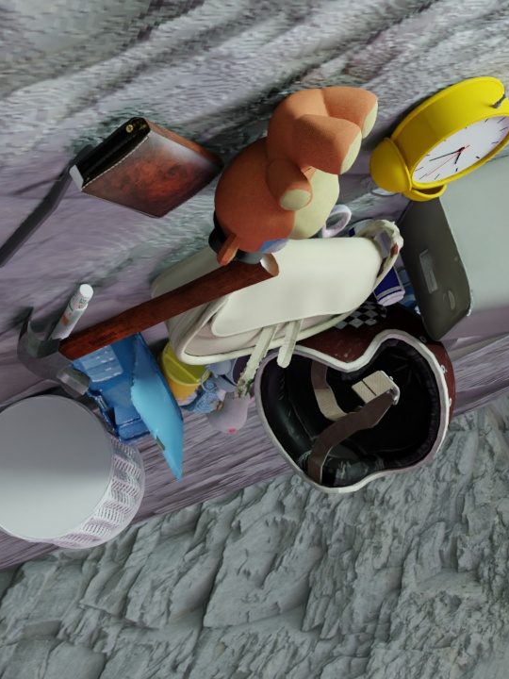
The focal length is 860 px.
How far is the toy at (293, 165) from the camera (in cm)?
67.1
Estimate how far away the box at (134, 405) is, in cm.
102.3
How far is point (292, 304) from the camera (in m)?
0.82
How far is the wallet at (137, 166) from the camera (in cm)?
64.0
